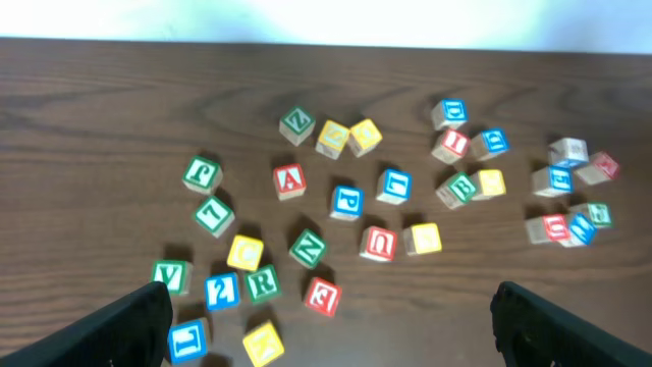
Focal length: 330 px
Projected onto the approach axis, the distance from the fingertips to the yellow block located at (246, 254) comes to 19.4 centimetres.
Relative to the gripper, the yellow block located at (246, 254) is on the left.
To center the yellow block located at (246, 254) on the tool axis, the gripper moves 8.2 centimetres left and 13.6 centimetres down.
